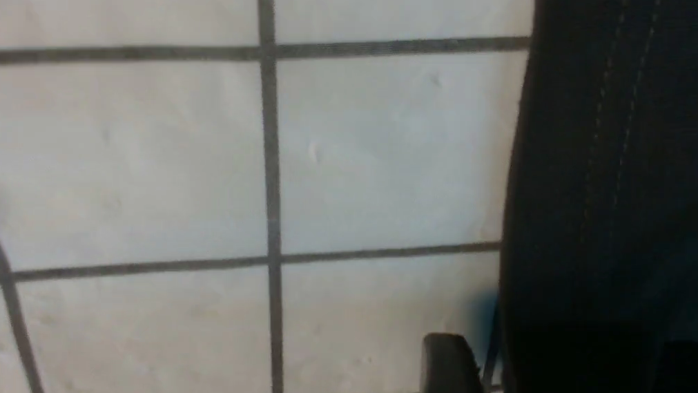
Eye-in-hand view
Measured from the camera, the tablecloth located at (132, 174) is 4.2 inches away.
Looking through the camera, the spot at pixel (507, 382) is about 5.4 inches away.
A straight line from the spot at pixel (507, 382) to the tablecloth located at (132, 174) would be 3.6 inches long.
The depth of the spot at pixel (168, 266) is 4.6 inches.
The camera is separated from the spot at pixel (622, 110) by 4.5 inches.
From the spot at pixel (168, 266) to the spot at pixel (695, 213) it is 4.0 inches.
